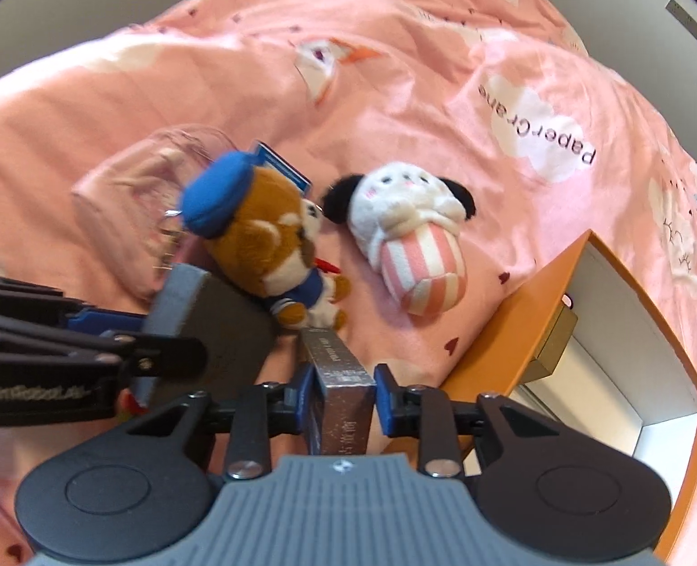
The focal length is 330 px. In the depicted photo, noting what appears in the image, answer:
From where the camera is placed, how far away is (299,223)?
0.165 m

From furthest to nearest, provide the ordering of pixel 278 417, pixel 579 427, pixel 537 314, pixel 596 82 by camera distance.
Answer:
pixel 596 82, pixel 579 427, pixel 537 314, pixel 278 417

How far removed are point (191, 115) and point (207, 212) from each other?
0.130m

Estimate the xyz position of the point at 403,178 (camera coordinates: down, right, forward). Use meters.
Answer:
(-0.073, 0.038, 0.226)

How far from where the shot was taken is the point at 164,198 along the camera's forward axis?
0.614 feet

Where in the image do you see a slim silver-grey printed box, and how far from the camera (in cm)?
(341, 384), 11.9 cm

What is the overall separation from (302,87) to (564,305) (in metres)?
0.283

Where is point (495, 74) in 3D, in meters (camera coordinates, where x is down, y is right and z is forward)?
(-0.272, 0.191, 0.349)

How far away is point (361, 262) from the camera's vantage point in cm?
24.8

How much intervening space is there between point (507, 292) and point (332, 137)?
0.209 m

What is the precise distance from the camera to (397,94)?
31.5 cm

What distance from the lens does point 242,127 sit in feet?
0.782

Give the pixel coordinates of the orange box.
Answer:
(521, 321)

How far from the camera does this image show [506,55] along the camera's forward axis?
13.65 inches

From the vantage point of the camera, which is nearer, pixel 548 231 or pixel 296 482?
pixel 296 482

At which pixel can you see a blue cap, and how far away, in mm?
[218,193], 142 mm

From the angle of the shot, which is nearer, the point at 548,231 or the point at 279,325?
the point at 279,325

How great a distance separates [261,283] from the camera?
0.545 ft

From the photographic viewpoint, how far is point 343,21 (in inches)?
12.74

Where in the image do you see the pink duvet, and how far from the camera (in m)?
[395, 79], 0.318 m

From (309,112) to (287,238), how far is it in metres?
0.176
